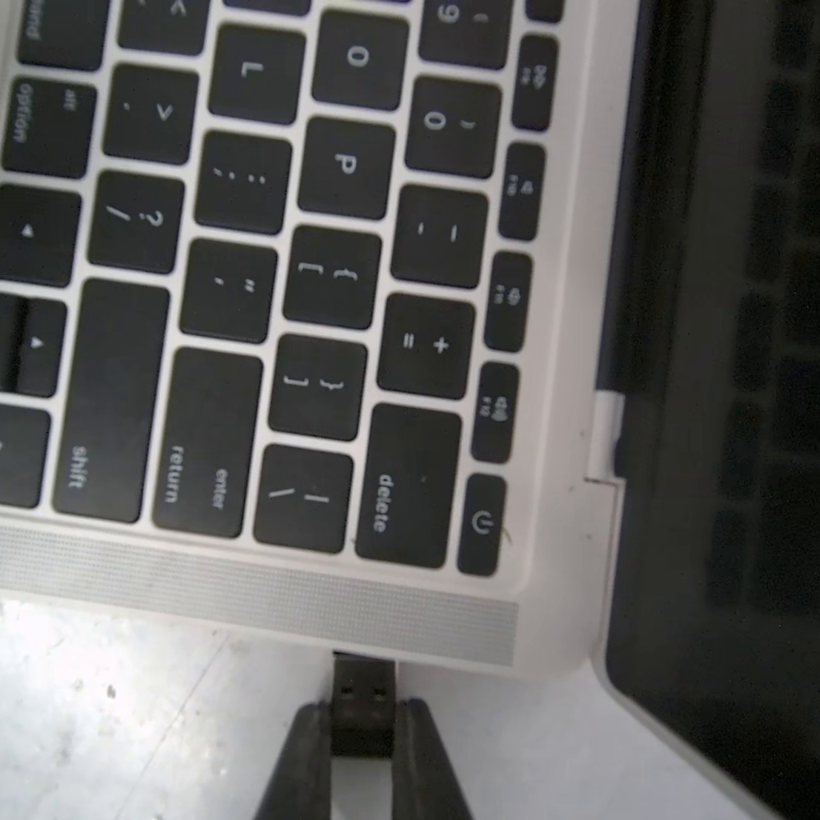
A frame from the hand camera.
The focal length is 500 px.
the wireless mouse receiver breadth: 1.2cm
range to the wireless mouse receiver: 9.1cm
dist the laptop at (222,593) to the wireless mouse receiver at (364,703): 3.2cm
